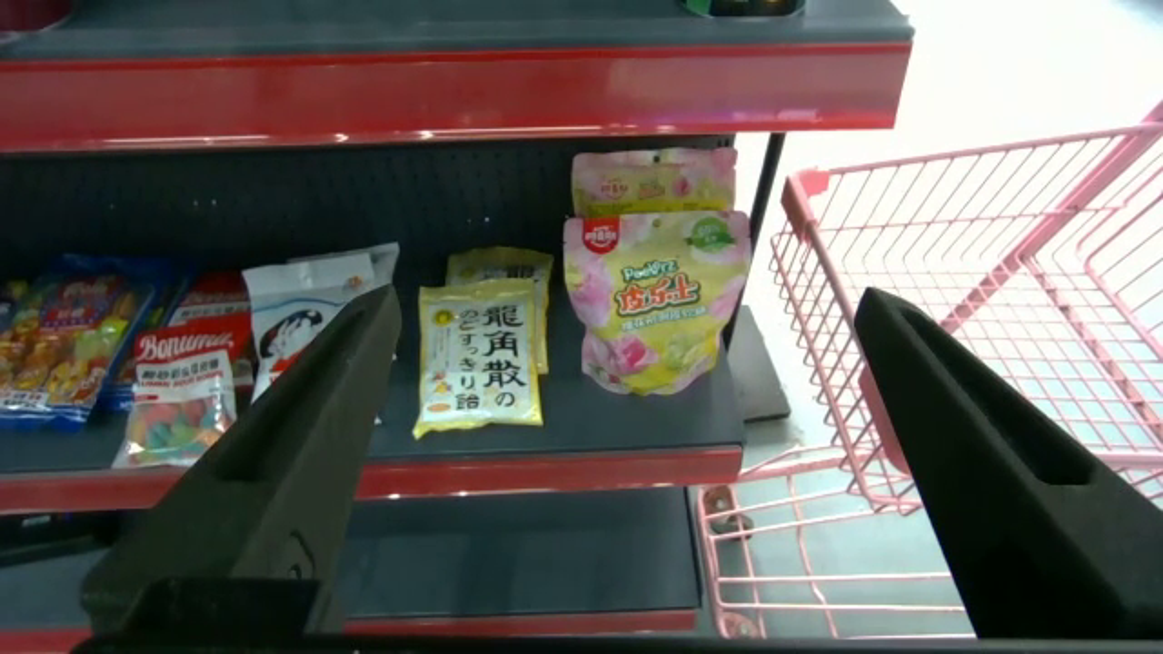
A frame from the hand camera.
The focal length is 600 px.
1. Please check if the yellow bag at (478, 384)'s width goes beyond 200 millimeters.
No.
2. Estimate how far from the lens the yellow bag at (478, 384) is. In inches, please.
24
